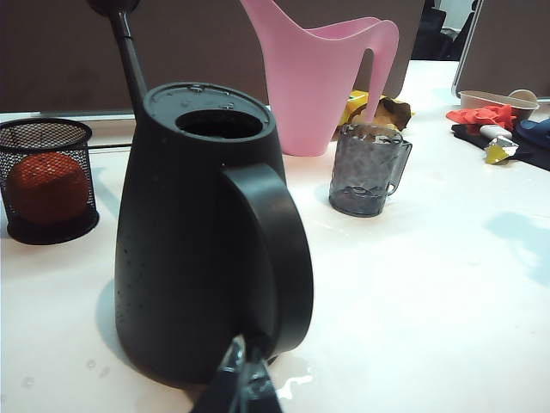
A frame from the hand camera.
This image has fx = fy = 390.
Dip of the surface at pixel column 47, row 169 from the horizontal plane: 70 degrees
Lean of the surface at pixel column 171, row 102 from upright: 80 degrees
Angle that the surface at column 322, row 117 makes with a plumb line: 10 degrees
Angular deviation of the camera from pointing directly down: 61 degrees
